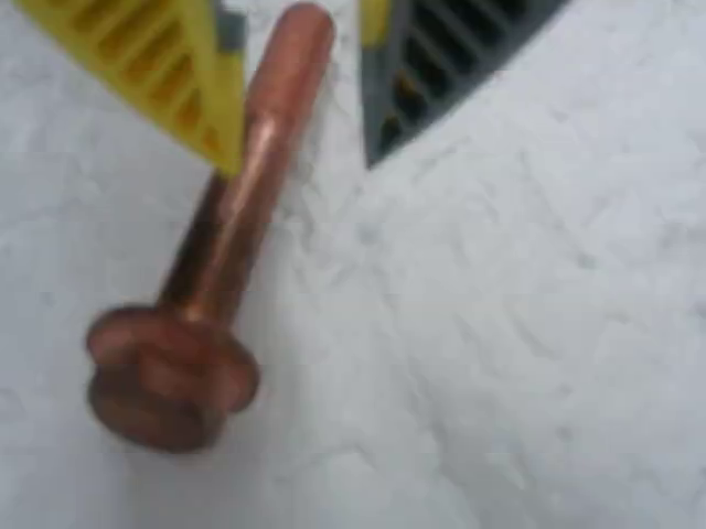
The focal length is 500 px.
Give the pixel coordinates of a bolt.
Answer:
(221, 244)

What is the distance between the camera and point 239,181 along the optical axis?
0.109 metres

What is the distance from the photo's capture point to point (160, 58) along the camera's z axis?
7.2cm
